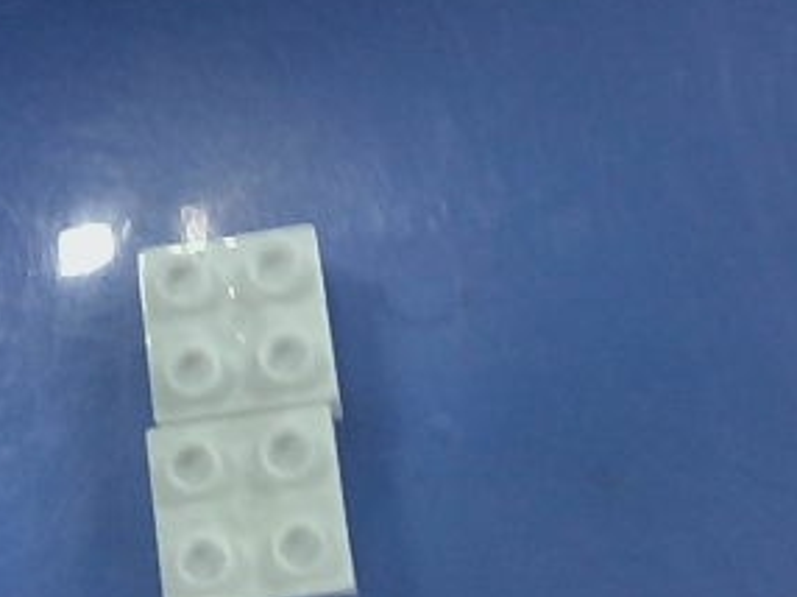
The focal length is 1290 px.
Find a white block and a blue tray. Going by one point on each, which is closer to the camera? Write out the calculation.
White block: pixel (246, 486), depth ~ 21.5 cm
Blue tray: pixel (717, 87), depth ~ 24.8 cm
Comparison: 21.5 < 24.8
Answer: white block
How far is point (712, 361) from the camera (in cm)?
23.7
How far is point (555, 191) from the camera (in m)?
0.245
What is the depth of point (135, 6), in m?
0.258
